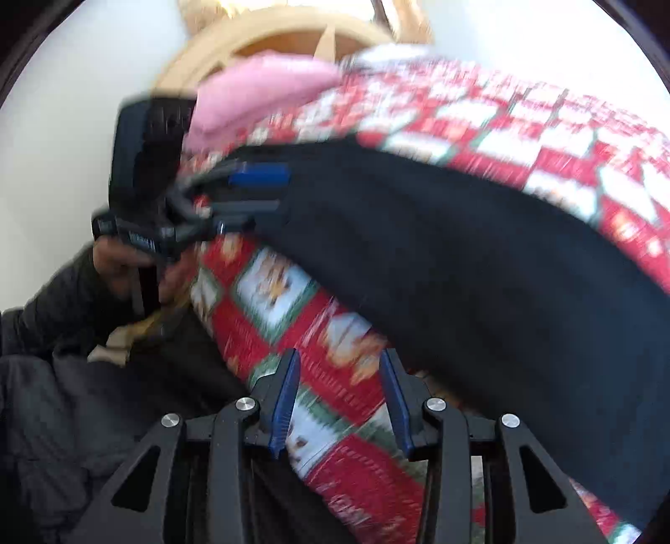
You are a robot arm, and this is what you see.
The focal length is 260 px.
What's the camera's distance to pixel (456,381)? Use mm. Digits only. 109
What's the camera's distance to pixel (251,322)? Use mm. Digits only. 191
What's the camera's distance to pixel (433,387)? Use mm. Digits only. 116
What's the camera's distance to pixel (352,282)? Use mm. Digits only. 160
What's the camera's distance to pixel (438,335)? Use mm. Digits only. 122
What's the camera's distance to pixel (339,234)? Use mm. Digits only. 184
